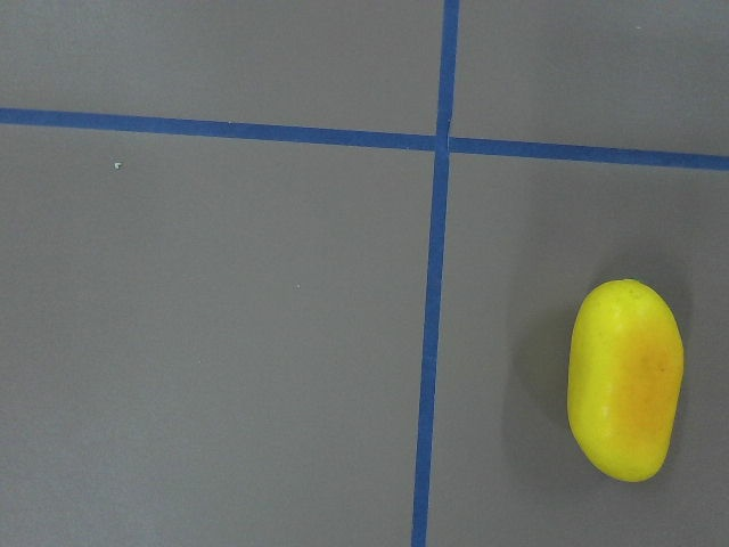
Query: If I'm looking through this camera, how far away is the mango at pixel x=625, y=380? (in inches) Round it.
Result: Approximately 12 inches.
Query: The mango at pixel x=625, y=380 — real length? (in inches) Round it.
Result: Probably 4 inches.
